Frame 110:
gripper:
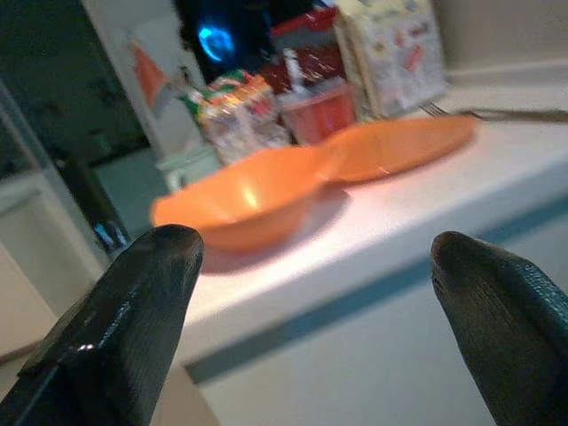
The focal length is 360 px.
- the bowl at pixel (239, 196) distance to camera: 41.0cm
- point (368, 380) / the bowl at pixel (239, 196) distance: 23.5cm
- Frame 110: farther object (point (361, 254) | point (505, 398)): Point (361, 254)
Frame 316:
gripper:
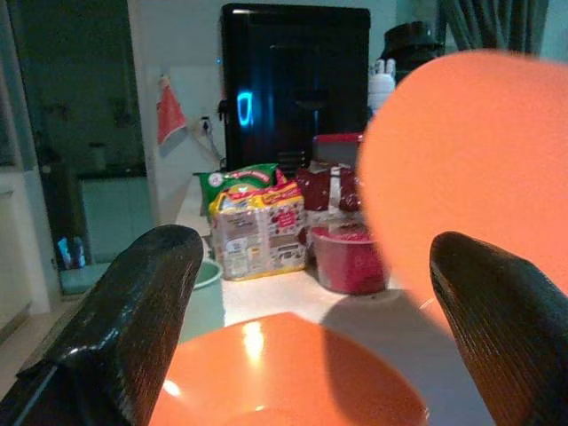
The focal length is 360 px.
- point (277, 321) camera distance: 32.6cm
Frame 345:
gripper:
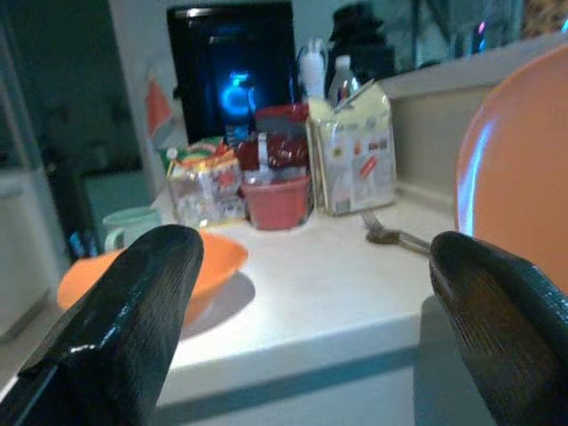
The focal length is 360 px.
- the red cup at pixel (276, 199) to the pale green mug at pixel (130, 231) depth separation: 11.6cm
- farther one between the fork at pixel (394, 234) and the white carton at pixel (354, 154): The white carton
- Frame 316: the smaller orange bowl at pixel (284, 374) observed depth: 29.6cm
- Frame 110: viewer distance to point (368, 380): 35.4cm
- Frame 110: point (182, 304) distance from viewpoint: 8.9cm
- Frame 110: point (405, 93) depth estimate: 60.9cm
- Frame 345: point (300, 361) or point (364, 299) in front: Point (300, 361)
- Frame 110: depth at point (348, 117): 59.3cm
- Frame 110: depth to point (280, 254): 31.5cm
